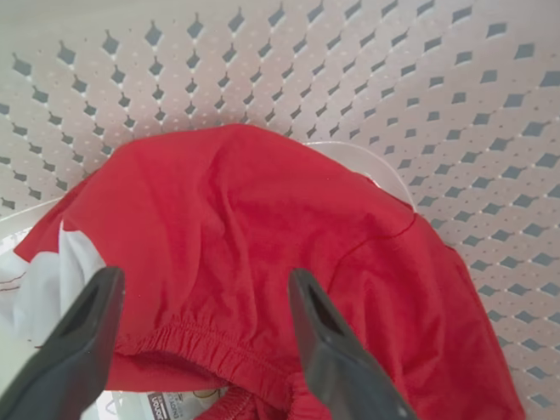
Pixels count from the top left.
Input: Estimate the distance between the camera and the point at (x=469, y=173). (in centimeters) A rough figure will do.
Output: 20 cm
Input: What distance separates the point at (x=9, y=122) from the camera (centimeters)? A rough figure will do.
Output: 15 cm
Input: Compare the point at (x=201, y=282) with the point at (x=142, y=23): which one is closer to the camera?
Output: the point at (x=142, y=23)
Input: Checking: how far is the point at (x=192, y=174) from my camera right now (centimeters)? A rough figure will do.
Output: 18 cm
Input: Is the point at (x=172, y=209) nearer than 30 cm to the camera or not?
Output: yes
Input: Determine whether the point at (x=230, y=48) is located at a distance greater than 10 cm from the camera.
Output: yes
